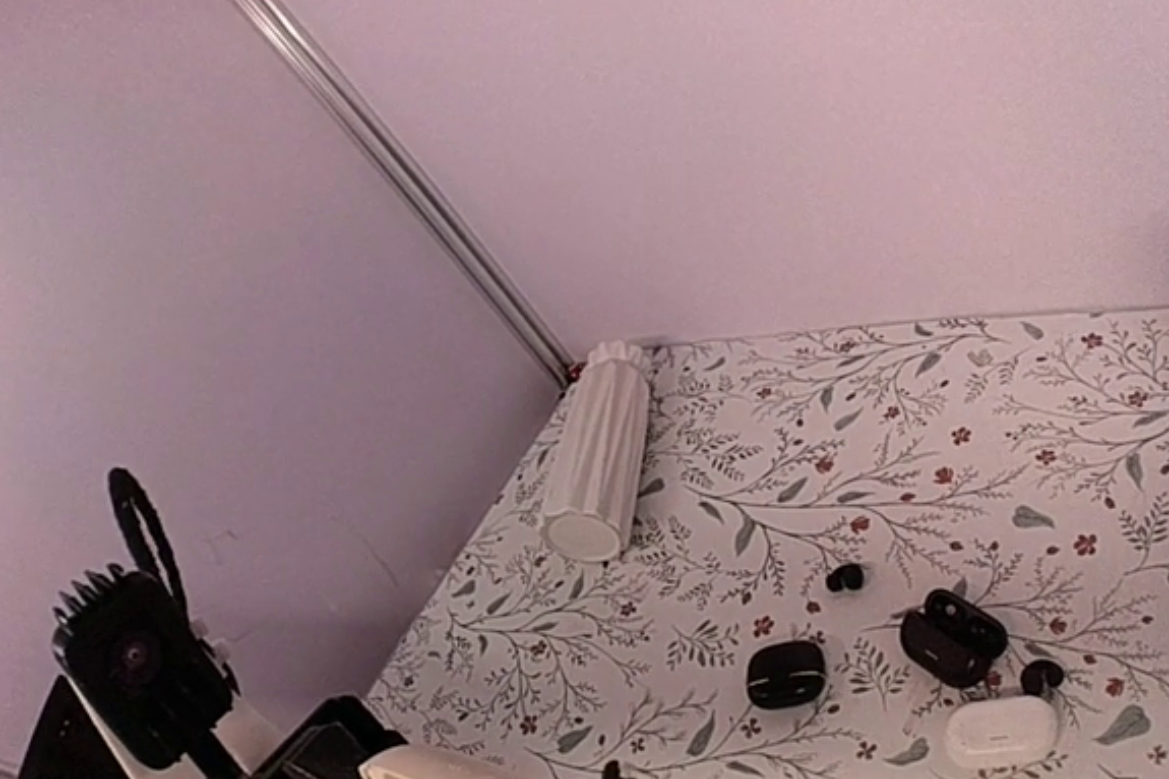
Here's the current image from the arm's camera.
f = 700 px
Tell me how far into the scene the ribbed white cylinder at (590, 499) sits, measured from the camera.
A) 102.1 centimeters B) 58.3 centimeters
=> B)
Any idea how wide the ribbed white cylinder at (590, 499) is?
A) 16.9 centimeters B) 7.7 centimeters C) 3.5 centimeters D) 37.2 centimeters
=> B)
